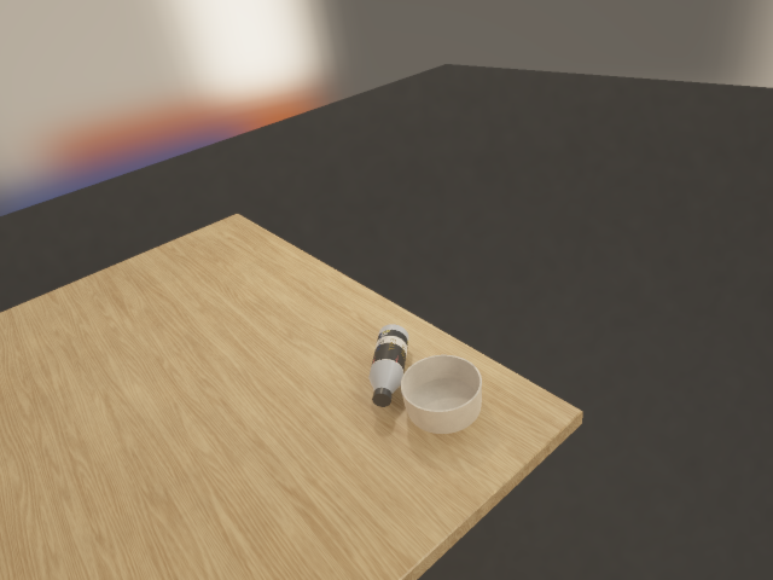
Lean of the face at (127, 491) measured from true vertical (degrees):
90
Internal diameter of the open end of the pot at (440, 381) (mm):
118
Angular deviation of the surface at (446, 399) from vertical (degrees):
90
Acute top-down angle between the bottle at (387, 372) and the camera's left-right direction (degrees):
82
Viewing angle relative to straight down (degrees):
57
